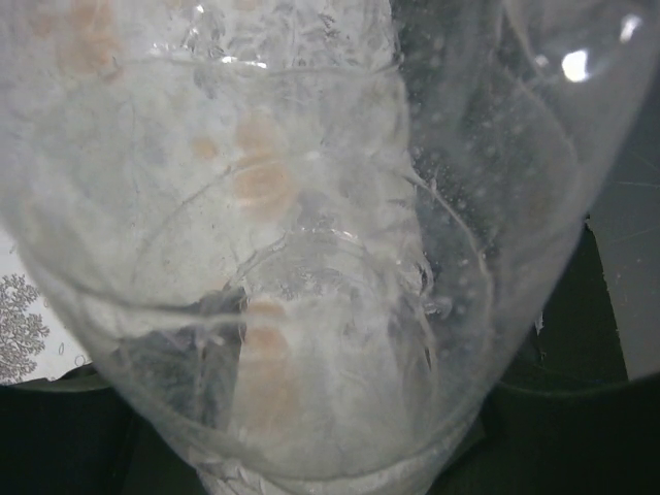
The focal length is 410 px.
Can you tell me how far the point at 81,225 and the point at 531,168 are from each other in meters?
0.318

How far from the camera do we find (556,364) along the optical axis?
26.7 centimetres

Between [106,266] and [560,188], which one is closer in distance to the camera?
[106,266]

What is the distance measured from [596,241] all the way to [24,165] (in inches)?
16.39

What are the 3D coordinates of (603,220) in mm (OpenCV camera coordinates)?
(205, -23, 291)

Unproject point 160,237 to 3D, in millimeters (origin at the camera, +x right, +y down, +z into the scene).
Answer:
(-108, -9, 269)

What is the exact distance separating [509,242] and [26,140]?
0.356 meters

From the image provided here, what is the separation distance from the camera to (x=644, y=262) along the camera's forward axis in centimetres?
28.5

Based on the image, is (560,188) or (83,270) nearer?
(83,270)

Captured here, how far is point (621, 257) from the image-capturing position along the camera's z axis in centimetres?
28.5

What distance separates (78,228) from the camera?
0.269 m

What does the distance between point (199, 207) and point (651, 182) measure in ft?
1.086

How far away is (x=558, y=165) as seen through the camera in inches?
11.51

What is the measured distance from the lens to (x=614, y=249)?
287 millimetres

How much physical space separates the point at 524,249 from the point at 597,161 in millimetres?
96

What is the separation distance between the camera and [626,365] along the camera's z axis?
26.8cm

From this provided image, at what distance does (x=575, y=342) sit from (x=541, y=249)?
0.067 metres

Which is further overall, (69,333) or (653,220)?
(653,220)

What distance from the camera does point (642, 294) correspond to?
280 mm

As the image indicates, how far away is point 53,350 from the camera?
10.30 inches

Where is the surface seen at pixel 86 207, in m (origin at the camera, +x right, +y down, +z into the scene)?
(-0.161, -0.030, 0.275)
